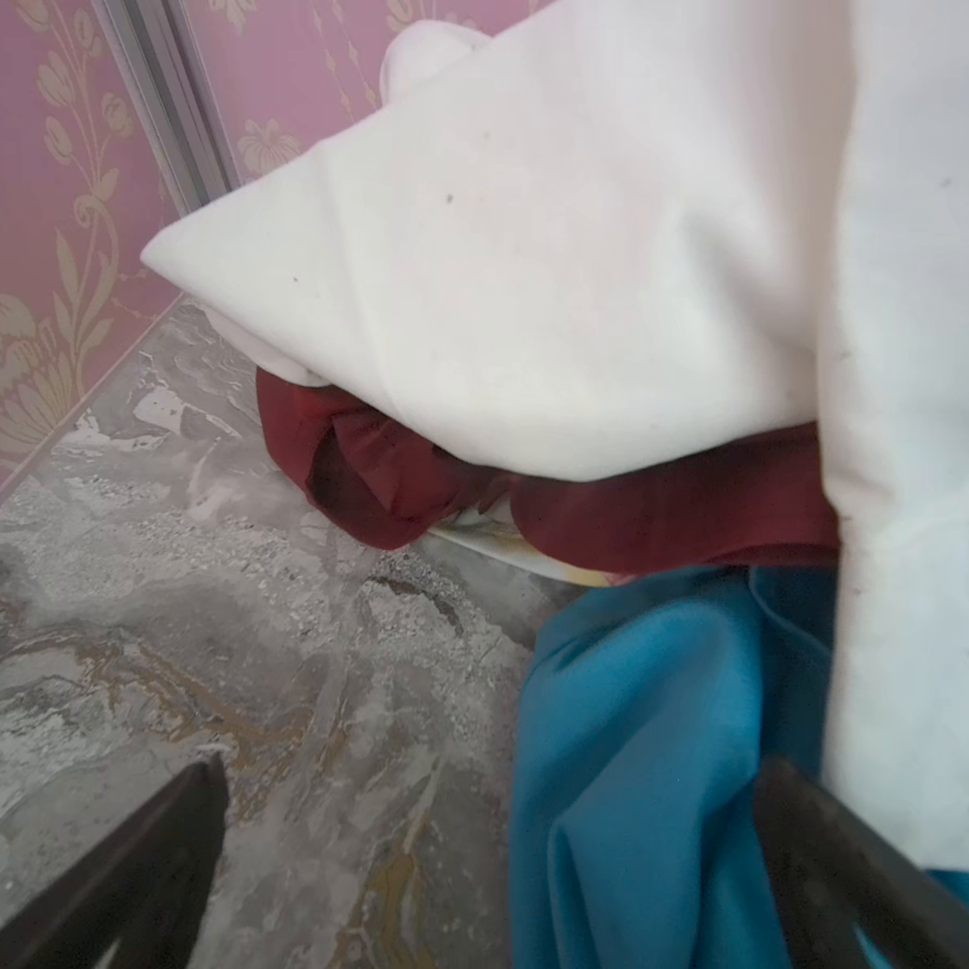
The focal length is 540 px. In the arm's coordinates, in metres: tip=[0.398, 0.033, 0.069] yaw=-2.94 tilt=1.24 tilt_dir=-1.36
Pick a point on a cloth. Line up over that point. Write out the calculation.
Cloth: pixel (540, 260)
Going straight down, the gripper lands at: (490, 869)
Error right in the picture ≈ 0.012 m
Error up in the picture ≈ 0.076 m
Picture right, in the arm's axes = (cos(yaw), sin(yaw)) = (cos(-2.94), sin(-2.94)) = (-0.980, -0.200)
Picture up, in the arm's axes = (-sin(yaw), cos(yaw)) = (0.200, -0.980)
Move = error right × picture right + error up × picture up = 0.012 × (-0.980, -0.200) + 0.076 × (0.200, -0.980) = (0.003, -0.077) m
Target = tip + move = (0.398, 0.033) + (0.003, -0.077) = (0.401, -0.044) m
Length of the move = √(0.003² + (-0.077)²) = 0.077 m
Lined up to begin with (within 0.02 m)? 0.077 ≥ 0.02, so no
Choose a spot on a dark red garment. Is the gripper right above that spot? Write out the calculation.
Dark red garment: pixel (734, 506)
Going straight down, the gripper lands at: (490, 869)
Error right in the picture ≈ 0.052 m
Error up in the picture ≈ 0.044 m
Picture right, in the arm's axes = (cos(yaw), sin(yaw)) = (cos(-2.94), sin(-2.94)) = (-0.980, -0.200)
Picture up, in the arm's axes = (-sin(yaw), cos(yaw)) = (0.200, -0.980)
Move = error right × picture right + error up × picture up = 0.052 × (-0.980, -0.200) + 0.044 × (0.200, -0.980) = (-0.042, -0.054) m
Target = tip + move = (0.398, 0.033) + (-0.042, -0.054) = (0.356, -0.021) m
Length of the move = √((-0.042)² + (-0.054)²) = 0.068 m
Lined up (within 0.02 m)? 0.068 ≥ 0.02, so no
